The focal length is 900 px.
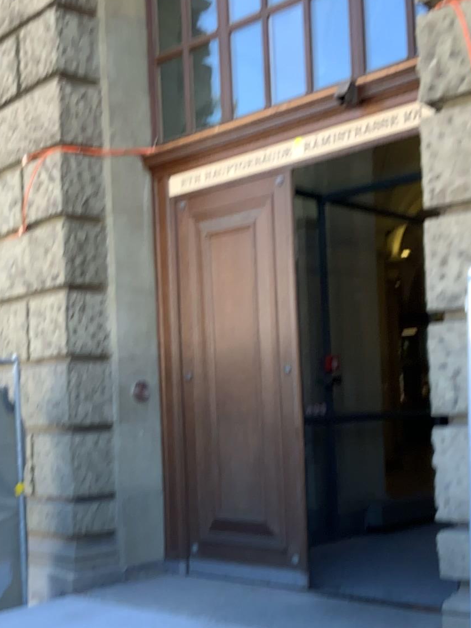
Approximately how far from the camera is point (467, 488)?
402 cm

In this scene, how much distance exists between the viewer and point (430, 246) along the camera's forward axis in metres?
4.42

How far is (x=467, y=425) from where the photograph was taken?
158 inches

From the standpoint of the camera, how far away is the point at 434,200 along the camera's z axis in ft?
14.5

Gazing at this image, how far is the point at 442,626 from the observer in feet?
14.3
